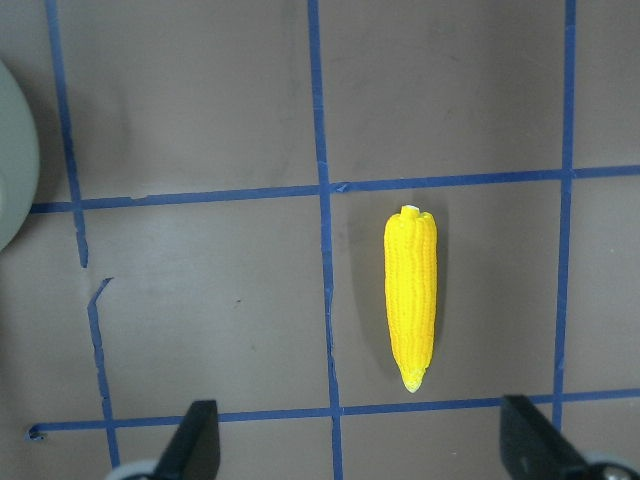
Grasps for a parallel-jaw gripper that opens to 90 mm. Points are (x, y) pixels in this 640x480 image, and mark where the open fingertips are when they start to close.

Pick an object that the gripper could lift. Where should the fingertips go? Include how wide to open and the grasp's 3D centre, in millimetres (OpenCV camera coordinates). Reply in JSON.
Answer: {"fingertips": [[374, 300], [441, 299]], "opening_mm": 66, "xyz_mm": [86, 58, 458]}

